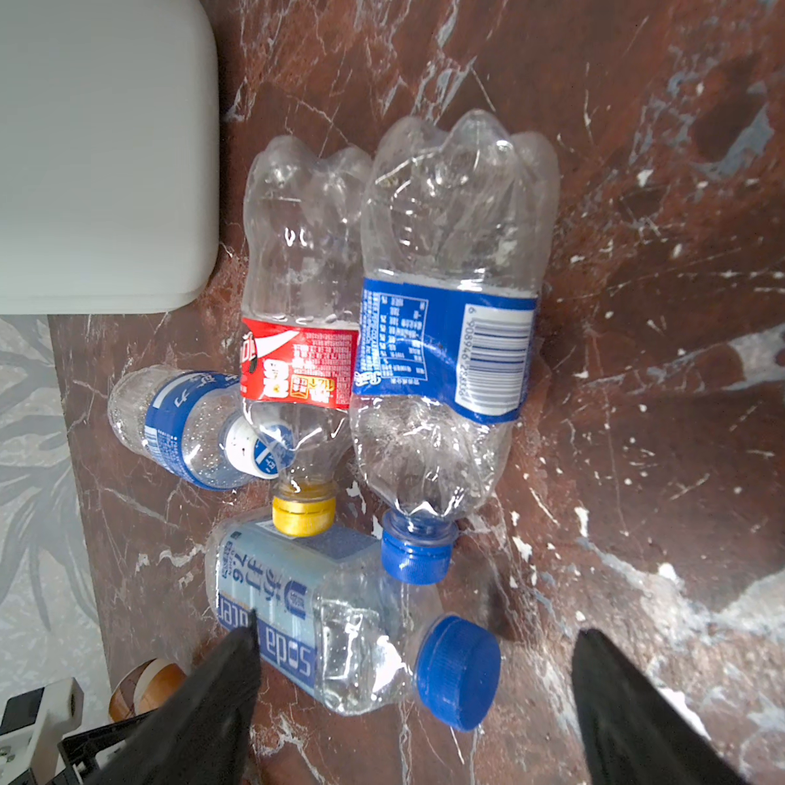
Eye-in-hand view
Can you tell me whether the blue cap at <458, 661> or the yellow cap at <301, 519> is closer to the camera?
blue cap

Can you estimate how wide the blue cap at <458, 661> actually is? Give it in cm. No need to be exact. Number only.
3

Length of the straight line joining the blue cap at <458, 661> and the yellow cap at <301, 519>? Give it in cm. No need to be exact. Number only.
9

